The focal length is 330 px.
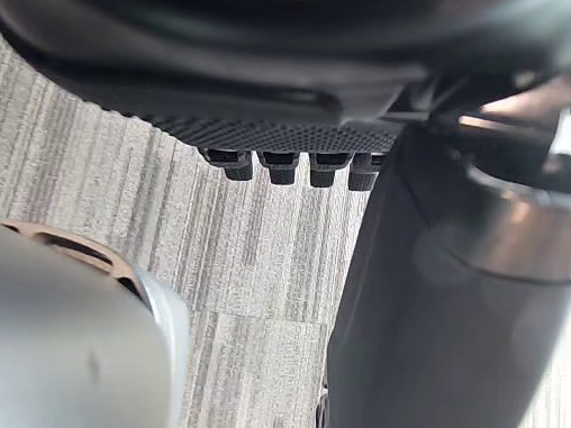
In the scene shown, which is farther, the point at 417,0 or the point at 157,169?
the point at 157,169

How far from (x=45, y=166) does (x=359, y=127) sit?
559 millimetres

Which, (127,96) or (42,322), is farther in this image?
(42,322)

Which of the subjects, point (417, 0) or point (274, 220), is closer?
point (417, 0)

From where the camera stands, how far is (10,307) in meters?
0.176

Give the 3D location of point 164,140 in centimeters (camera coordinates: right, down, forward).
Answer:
(-19.1, -11.6, 56.1)

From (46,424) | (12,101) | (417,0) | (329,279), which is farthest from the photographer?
(329,279)

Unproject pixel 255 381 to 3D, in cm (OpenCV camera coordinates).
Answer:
(-5.1, 29.2, 57.9)

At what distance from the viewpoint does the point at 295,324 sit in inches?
24.26

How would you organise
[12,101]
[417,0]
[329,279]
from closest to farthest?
1. [417,0]
2. [12,101]
3. [329,279]

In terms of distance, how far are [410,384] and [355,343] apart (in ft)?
0.044

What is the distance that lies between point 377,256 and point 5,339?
0.601 feet

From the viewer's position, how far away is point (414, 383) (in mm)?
62

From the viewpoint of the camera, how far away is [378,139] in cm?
7.2

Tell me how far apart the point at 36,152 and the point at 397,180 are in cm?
57.5

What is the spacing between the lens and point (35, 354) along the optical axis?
0.174 metres

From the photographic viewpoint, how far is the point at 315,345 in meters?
0.628

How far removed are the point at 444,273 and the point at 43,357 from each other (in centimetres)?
20.3

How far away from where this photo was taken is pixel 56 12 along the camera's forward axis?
0.052m

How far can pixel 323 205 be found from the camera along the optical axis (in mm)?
660

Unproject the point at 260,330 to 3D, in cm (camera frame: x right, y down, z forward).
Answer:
(-4.4, 20.7, 59.0)

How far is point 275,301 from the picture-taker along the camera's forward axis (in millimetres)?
606

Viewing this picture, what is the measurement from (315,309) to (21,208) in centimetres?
47.8
